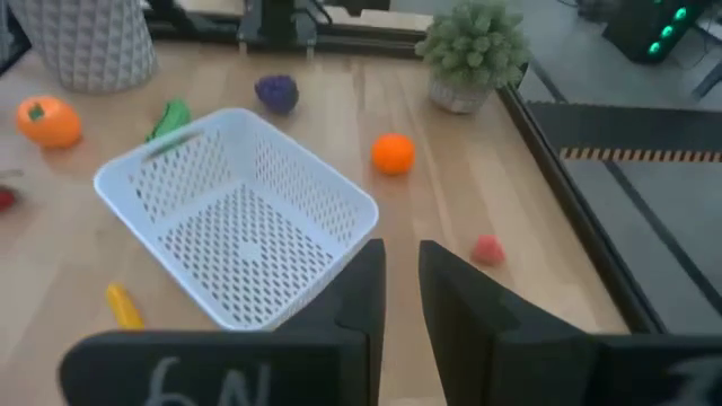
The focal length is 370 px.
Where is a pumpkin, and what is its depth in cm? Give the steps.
Location: (49, 120)
Edge pixels: (48, 96), (48, 147)
Size in pixels = 147 - 96 = 51 px
True size ≈ 5.5 cm
Depth = focal length * true size / size in pixels = 370 * 5.5 / 51 = 39.9 cm
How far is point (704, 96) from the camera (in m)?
2.621
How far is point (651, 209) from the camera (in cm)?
180.3
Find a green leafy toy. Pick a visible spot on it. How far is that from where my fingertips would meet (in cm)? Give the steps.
Where the fingertips would meet: pixel (395, 262), depth ≈ 10.9 cm
Green leafy toy: pixel (472, 50), depth ≈ 46.9 cm
Ahead = object depth - fingertip depth = 46.9 - 10.9 = 36.0 cm
Right of the fingertips ≈ 13.5 cm
Down from the fingertips ≈ -21.2 cm
Straight-line distance = sqrt(ahead^2 + right^2 + down^2) = sqrt(36.0^2 + 13.5^2 + (-21.2)^2) = 43.9 cm
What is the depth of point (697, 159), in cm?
213.1
